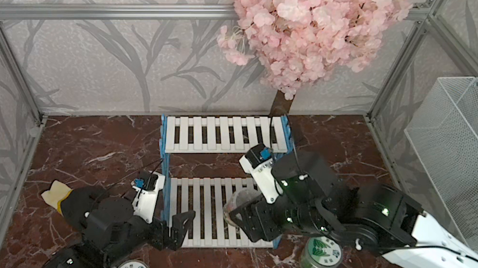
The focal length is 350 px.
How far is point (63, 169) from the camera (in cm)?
109.0
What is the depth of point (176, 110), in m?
1.24
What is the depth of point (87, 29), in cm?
102.7
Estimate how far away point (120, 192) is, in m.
1.03
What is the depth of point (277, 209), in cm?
55.1
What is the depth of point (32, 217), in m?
0.98
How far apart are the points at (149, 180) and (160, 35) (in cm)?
56.8
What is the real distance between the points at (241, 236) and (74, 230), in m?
0.45
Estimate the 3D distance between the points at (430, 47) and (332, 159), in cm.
41.3
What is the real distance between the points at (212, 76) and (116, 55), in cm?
31.5
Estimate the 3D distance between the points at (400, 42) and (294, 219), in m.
0.83
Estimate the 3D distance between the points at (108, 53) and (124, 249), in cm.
67.8
